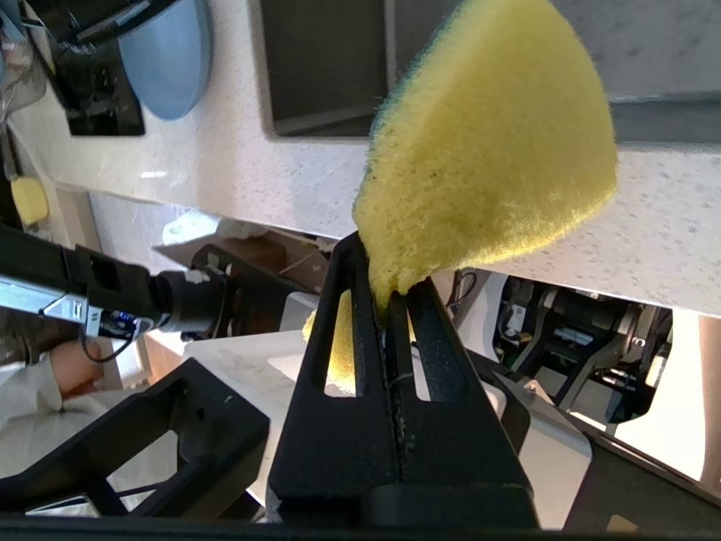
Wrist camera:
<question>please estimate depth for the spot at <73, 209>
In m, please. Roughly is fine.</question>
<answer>It's roughly 1.19 m from the lens.</answer>
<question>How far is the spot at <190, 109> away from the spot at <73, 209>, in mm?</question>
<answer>The distance is about 785 mm.</answer>
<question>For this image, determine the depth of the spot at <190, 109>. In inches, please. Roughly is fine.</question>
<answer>About 24 in from the camera.</answer>
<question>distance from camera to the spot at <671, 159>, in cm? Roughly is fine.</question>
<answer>Maybe 30 cm.</answer>
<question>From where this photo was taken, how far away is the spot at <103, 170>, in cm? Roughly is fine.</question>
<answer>Looks like 88 cm.</answer>
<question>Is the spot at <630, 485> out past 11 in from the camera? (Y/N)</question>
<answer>Y</answer>
